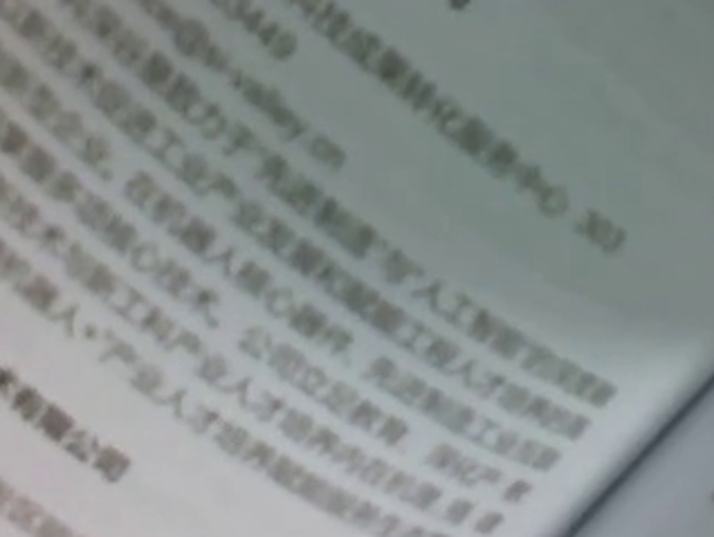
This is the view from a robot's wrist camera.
> The book at (344, 82) — depth?
I'd say 13.3 cm.
> How far from the camera would you say pixel (474, 39) is?
Its depth is about 13.1 cm.
> How far away from the viewer does pixel (407, 93) sit?
About 13.3 cm.
